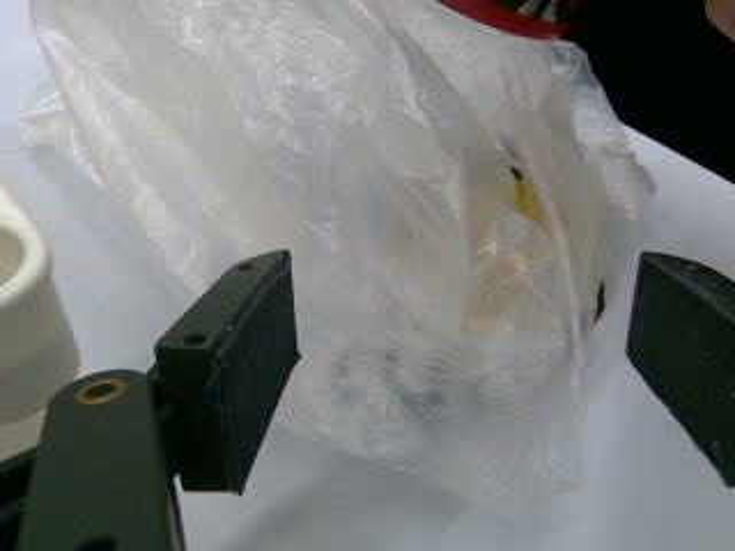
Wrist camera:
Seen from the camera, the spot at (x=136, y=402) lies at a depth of 65 mm.
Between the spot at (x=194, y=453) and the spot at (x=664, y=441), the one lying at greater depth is the spot at (x=664, y=441).
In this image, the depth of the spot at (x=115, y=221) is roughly 193 mm.
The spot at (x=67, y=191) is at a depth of 200 mm.
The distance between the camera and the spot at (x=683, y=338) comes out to 81 mm.
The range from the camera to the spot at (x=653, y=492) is 147 mm.
